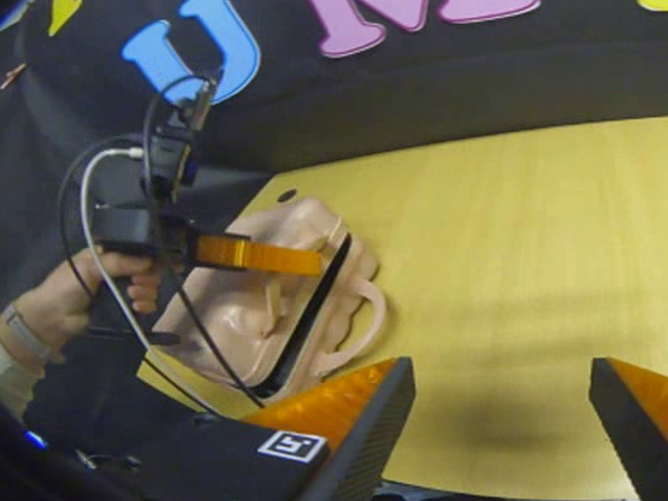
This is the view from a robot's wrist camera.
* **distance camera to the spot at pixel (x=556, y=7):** 0.370 m
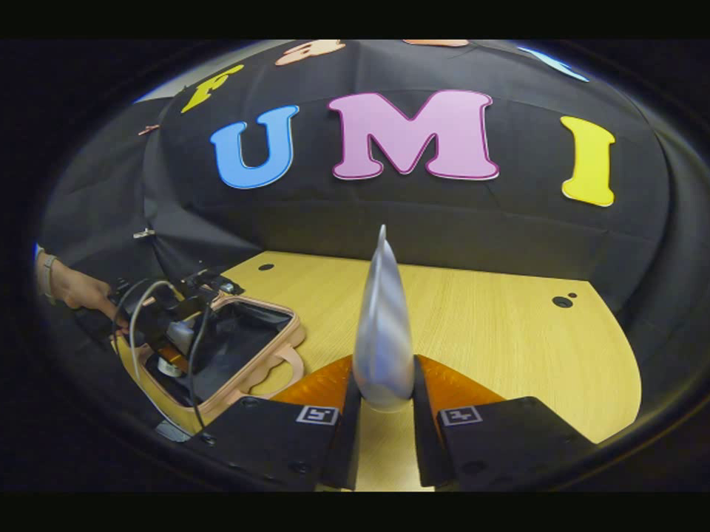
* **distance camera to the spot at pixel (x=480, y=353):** 0.296 m
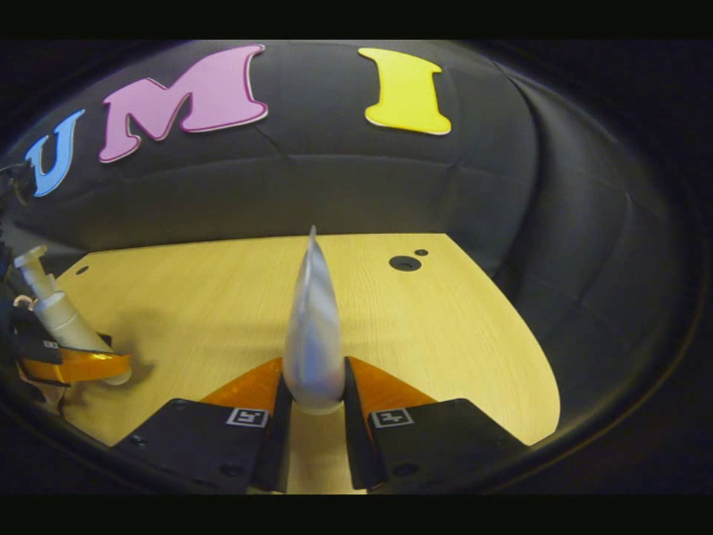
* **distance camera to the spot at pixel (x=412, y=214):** 0.470 m
